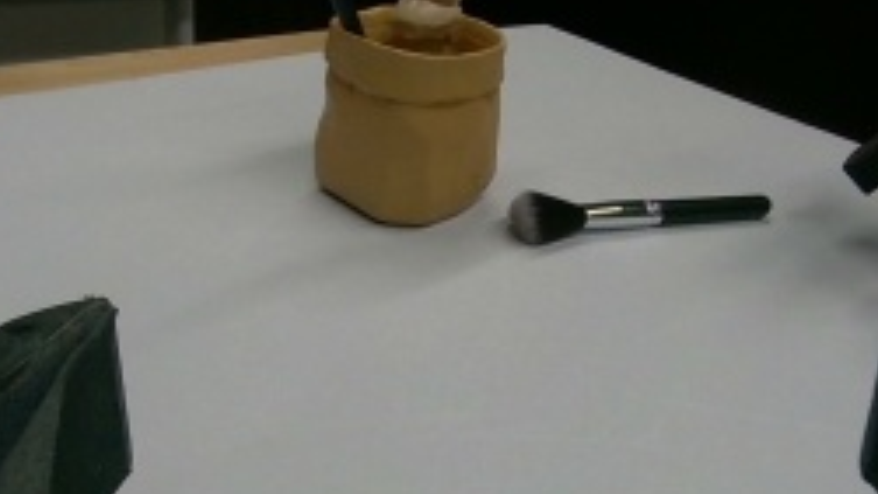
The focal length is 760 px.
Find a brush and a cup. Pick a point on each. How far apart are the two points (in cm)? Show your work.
Brush: at (547, 218), depth: about 33.5 cm
Cup: at (407, 124), depth: about 30.6 cm
Gap across the image: about 7.1 cm
Depth gap = 33.5 - 30.6 = 2.9 cm
Distance = sqrt(gap across the image^2 + depth gap^2) = sqrt(7.1^2 + 2.9^2) = 7.7 cm
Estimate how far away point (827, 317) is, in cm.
32.7
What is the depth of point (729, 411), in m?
0.265
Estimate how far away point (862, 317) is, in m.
0.332
